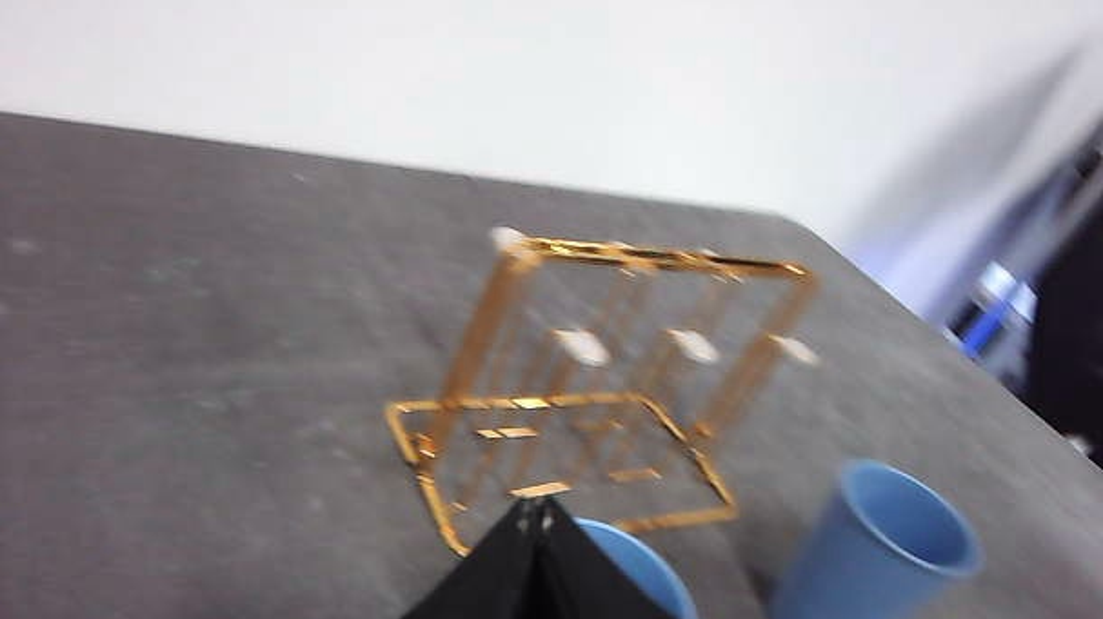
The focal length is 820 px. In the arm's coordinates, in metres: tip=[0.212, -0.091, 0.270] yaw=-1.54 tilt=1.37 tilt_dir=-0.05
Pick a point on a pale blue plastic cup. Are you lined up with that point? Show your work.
Pale blue plastic cup: at (887, 547)
Spot straight below the gripper: below the image
Offset right in the image ≈ 0.252 m
Offset up in the image ≈ 0.215 m
Image right, in the arm's axes = (cos(yaw), sin(yaw)) = (cos(-1.54), sin(-1.54)) = (0.031, -1.000)
Image up, in the arm's axes = (-sin(yaw), cos(yaw)) = (1.000, 0.031)
Move = offset right × image right + offset up × image up = 0.252 × (0.031, -1.000) + 0.215 × (1.000, 0.031) = (0.223, -0.245) m
New position = tip + move = (0.212, -0.091) + (0.223, -0.245) = (0.435, -0.336) m
Length of the move = √(0.223² + (-0.245)²) = 0.331 m
Lined up (within 0.02 m)? 0.331 ≥ 0.02, so no
